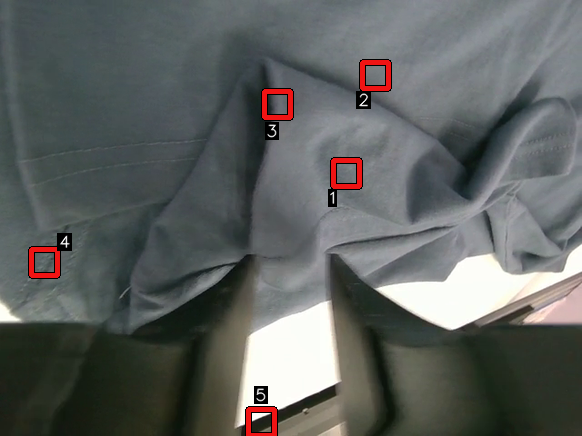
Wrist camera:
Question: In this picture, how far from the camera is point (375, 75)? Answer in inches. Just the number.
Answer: 4.8

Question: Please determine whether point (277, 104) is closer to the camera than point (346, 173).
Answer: yes

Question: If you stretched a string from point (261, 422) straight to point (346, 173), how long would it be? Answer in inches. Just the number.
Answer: 12.3

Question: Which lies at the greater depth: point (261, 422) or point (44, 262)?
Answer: point (261, 422)

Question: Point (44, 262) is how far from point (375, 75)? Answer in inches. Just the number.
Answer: 4.8

